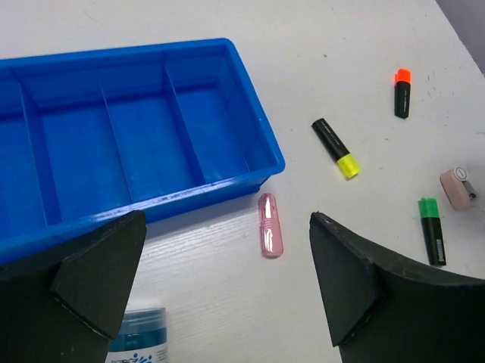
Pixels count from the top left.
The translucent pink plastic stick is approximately 2.5cm in width.
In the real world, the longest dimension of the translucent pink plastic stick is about 8.6cm.
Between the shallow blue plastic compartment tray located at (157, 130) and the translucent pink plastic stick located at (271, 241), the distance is 21.5cm.
